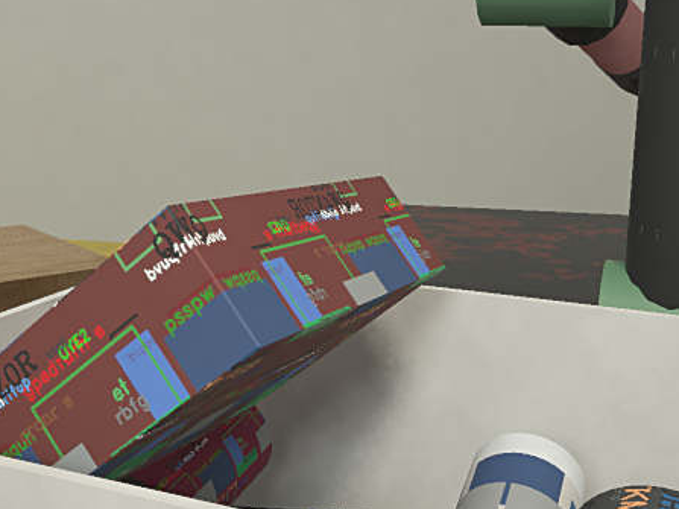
Input: What's the camera depth reading for the box at pixel (x=190, y=327)?
[A] 35 cm [B] 67 cm [C] 128 cm
Output: A
Input: Where along the depth axis is point (x=120, y=28), counting from the camera?
[A] 275 cm [B] 149 cm [C] 81 cm
Output: A
Input: depth of point (x=506, y=438)
[A] 48 cm [B] 83 cm [C] 28 cm [D] 16 cm
Output: A
Input: What's the camera depth reading for point (x=55, y=47)?
[A] 2494 cm [B] 1180 cm [C] 264 cm [D] 559 cm
Output: C
Input: What's the extra depth of point (x=342, y=448) beyond point (x=401, y=248)?
[A] 22 cm [B] 9 cm [C] 14 cm [D] 6 cm
Output: C
